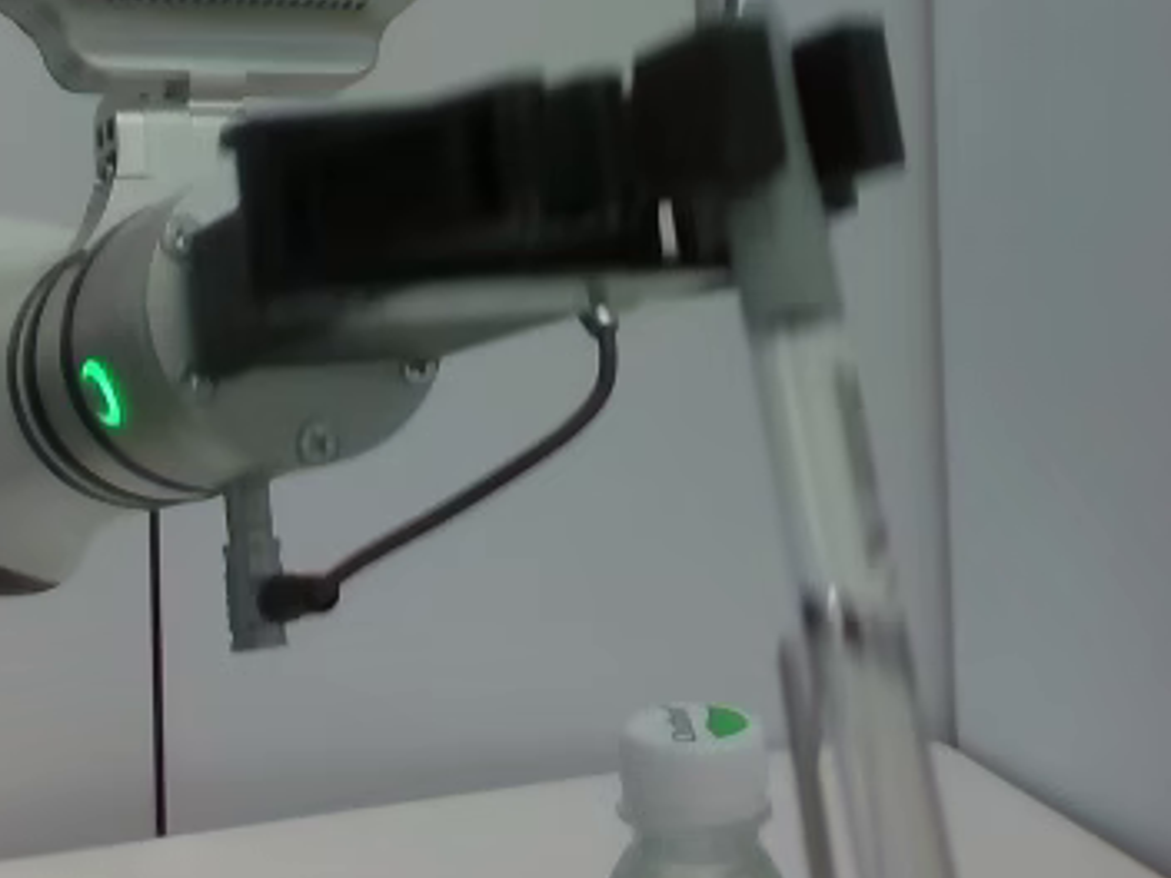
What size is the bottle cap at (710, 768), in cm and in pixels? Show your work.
Actual span ≈ 3.0 cm
Edges: (623, 768), (766, 768)
Span in the image = 766 − 623 = 143 px
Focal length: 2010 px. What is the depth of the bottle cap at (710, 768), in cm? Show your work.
Depth = focal length × actual span ÷ span in the image = 2010 × 3.0 ÷ 143 = 42.2 cm
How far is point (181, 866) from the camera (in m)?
0.821
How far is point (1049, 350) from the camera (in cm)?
87.1
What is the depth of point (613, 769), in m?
0.931
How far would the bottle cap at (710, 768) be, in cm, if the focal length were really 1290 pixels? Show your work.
Depth = focal length × actual span ÷ span in the image = 1290 × 3.0 ÷ 143 = 27.1 cm
